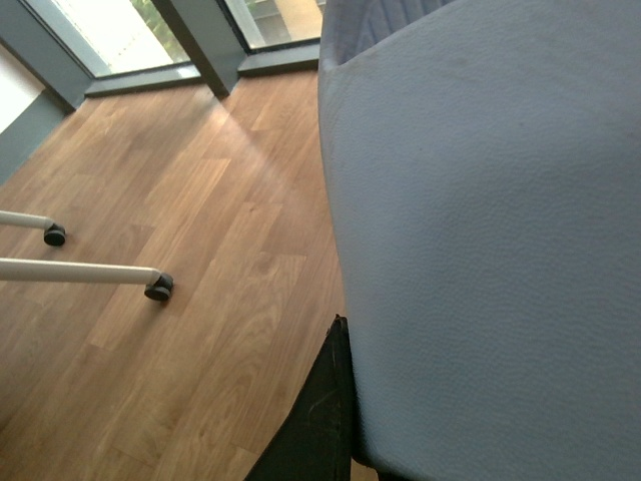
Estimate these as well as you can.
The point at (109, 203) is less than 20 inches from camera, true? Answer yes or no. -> No.
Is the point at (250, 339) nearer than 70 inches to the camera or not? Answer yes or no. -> Yes.
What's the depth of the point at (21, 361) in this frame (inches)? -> 35.8 inches.
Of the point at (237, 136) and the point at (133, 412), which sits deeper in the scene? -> The point at (237, 136).
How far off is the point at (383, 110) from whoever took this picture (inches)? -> 2.7 inches.
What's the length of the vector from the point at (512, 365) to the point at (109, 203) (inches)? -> 50.8 inches.
